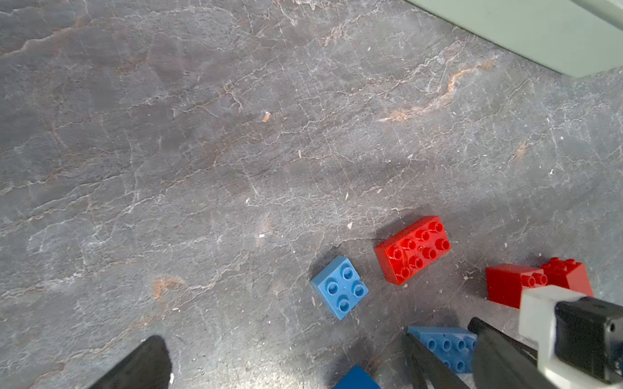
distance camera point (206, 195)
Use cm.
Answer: About 22.6 cm.
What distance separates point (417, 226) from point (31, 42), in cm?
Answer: About 30.8 cm.
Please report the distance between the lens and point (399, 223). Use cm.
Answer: About 28.1 cm.
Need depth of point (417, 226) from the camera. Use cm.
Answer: About 26.9 cm.
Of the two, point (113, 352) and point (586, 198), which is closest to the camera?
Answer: Point (113, 352).
